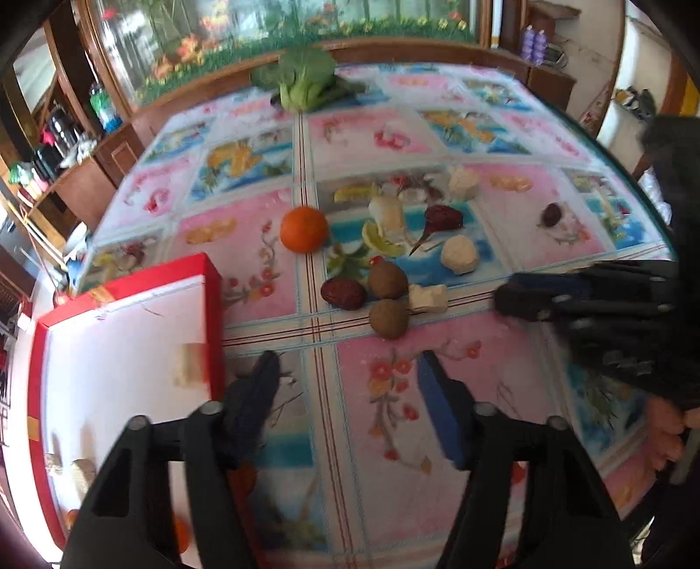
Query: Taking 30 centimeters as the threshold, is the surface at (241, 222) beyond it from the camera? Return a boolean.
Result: False
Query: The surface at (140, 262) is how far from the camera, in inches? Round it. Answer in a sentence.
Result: The distance from the camera to the surface at (140, 262) is 8 inches.
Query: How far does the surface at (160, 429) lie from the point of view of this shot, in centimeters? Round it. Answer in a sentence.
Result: The surface at (160, 429) sits 6 centimeters from the camera.
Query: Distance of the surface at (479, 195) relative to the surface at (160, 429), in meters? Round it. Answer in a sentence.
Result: The distance from the surface at (160, 429) to the surface at (479, 195) is 0.26 meters.
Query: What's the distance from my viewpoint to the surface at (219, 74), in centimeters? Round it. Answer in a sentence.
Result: The z-distance from the camera to the surface at (219, 74) is 76 centimeters.
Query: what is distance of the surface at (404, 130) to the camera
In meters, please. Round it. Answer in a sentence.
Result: The surface at (404, 130) is at a depth of 0.27 meters.
